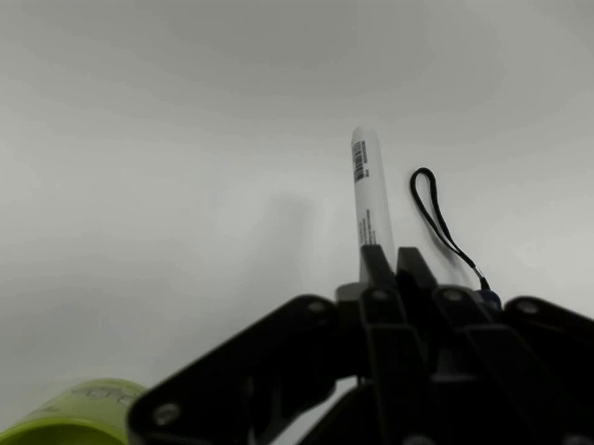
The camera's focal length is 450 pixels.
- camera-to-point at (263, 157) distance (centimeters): 32.3
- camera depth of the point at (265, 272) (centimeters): 31.0
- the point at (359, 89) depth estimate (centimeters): 34.7
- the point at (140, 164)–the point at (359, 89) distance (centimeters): 16.9
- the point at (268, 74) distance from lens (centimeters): 33.4
